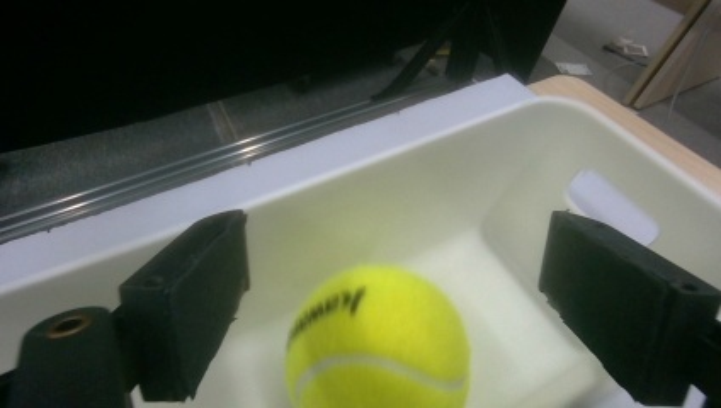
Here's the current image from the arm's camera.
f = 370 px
Does the point at (602, 269) or the point at (148, 99) sit farther from the camera?
the point at (148, 99)
Which one's further back, the point at (677, 124) or the point at (196, 238)?
the point at (677, 124)
Would the point at (128, 221) be farther from the viewpoint than the point at (582, 276)? True or false?
true
How far is the point at (602, 269) away from the point at (276, 133)?
approximately 46.4 in
How far away from the viewer does the point at (276, 133) sit?
approximately 46.7 in
